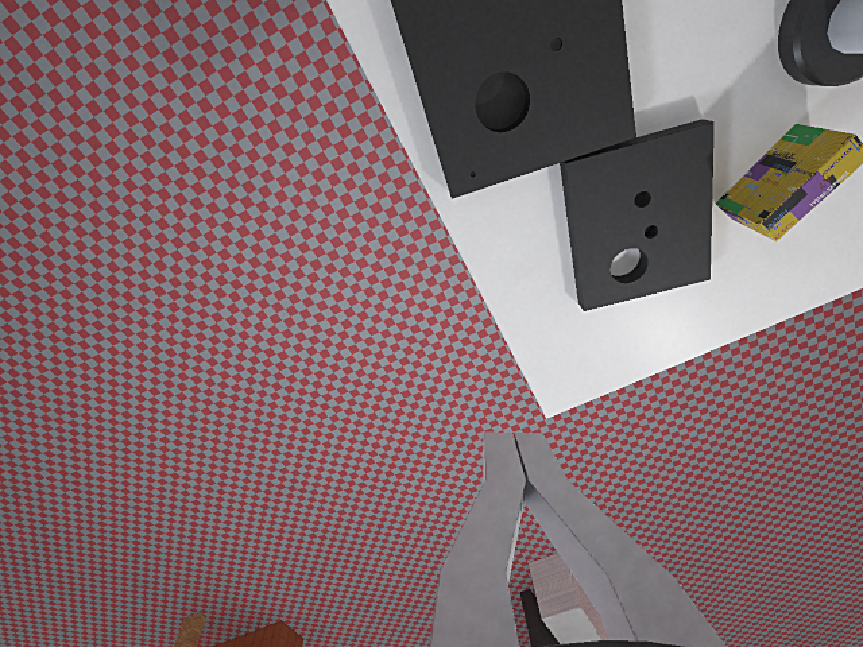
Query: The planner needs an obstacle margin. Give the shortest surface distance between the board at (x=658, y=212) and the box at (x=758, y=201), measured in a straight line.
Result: about 12 mm
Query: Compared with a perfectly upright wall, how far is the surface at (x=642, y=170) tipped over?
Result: about 90°
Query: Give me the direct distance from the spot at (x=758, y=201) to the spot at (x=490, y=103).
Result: about 235 mm
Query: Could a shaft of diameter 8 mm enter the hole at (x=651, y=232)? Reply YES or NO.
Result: YES
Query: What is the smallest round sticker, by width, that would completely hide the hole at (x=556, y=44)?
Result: about 9 mm
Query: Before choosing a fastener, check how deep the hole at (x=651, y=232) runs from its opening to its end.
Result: about 15 mm
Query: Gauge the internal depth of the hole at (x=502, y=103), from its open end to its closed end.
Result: about 18 mm
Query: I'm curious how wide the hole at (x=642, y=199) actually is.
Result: about 14 mm
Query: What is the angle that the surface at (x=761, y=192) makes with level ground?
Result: about 90°
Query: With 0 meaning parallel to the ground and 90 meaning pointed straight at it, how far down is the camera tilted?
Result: about 61°
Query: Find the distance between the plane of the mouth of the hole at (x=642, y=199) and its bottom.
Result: about 11 mm
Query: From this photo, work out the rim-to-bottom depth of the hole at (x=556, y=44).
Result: about 4 mm
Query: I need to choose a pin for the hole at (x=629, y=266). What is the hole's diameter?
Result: about 35 mm
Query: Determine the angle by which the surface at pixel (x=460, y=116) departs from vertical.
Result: about 90°
